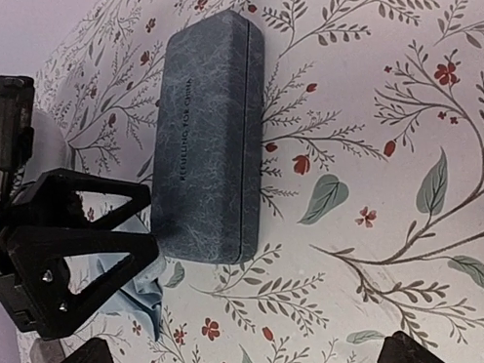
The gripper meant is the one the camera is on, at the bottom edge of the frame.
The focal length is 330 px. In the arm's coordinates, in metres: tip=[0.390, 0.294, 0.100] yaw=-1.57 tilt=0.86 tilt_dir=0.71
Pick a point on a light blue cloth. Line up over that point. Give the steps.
Light blue cloth: at (140, 297)
Where the gripper would land: (349, 306)
Offset right in the image ≈ -0.171 m
Offset up in the image ≈ -0.008 m (measured in the arm's xy plane; from this camera angle, the point appears above the landing spot)
Image right, in the arm's axes = (cos(yaw), sin(yaw)) = (cos(-1.57), sin(-1.57)) = (0.001, -1.000)
Image up, in the arm's axes = (-sin(yaw), cos(yaw)) = (1.000, 0.001)
Move = offset right × image right + offset up × image up = -0.171 × (0.001, -1.000) + (-0.008) × (1.000, 0.001) = (-0.008, 0.171) m
Goal = tip + move = (0.390, 0.294) + (-0.008, 0.171) = (0.382, 0.465) m
Distance to move = √((-0.008)² + 0.171²) = 0.171 m
Lined up already (within 0.02 m)? 0.171 ≥ 0.02, so no
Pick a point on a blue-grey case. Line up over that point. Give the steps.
Blue-grey case: at (207, 152)
Where the gripper would land: (349, 306)
Offset right in the image ≈ -0.066 m
Offset up in the image ≈ 0.088 m
Image right, in the arm's axes = (cos(yaw), sin(yaw)) = (cos(-1.57), sin(-1.57)) = (0.001, -1.000)
Image up, in the arm's axes = (-sin(yaw), cos(yaw)) = (1.000, 0.001)
Move = offset right × image right + offset up × image up = -0.066 × (0.001, -1.000) + 0.088 × (1.000, 0.001) = (0.088, 0.066) m
Goal = tip + move = (0.390, 0.294) + (0.088, 0.066) = (0.478, 0.360) m
Distance to move = √(0.088² + 0.066²) = 0.110 m
Lined up already (within 0.02 m)? 0.110 ≥ 0.02, so no
